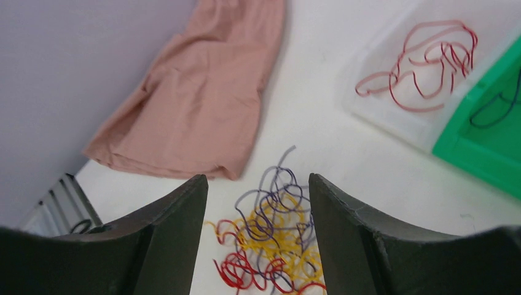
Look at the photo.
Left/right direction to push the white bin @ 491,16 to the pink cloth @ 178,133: left.
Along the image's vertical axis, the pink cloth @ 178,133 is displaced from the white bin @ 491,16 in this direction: down.
